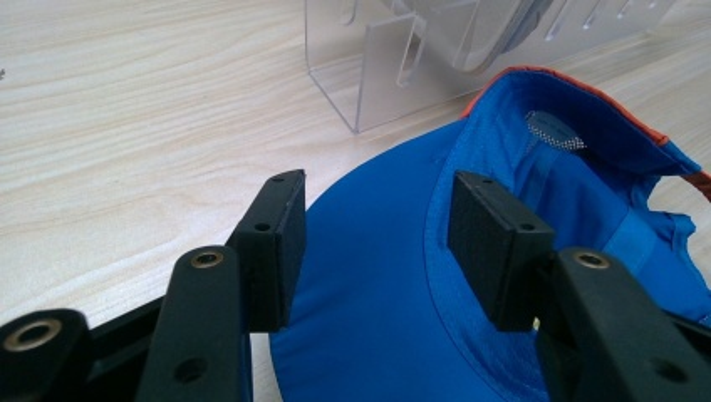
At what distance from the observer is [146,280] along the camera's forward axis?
155mm

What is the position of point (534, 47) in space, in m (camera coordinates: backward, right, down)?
(-0.241, 0.119, -0.103)

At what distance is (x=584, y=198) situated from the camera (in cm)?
15.6

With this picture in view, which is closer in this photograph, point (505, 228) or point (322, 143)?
point (505, 228)

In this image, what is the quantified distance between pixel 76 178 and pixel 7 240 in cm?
3.8

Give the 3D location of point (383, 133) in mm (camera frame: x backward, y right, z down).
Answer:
(-217, 16, -41)

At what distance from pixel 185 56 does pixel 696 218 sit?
0.324 metres

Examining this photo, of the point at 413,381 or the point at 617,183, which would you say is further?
the point at 617,183

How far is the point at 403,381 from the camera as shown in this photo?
0.137 m

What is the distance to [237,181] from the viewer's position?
188 millimetres

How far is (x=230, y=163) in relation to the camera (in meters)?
0.194

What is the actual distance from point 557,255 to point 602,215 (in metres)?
0.099

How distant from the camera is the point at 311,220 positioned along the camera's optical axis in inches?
5.27

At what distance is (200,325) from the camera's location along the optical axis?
56 mm

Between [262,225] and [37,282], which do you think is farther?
[37,282]

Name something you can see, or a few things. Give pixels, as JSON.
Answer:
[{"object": "clear acrylic stand", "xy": [378, 57]}]

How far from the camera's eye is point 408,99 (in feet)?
0.698

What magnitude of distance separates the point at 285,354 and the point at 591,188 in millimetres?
143
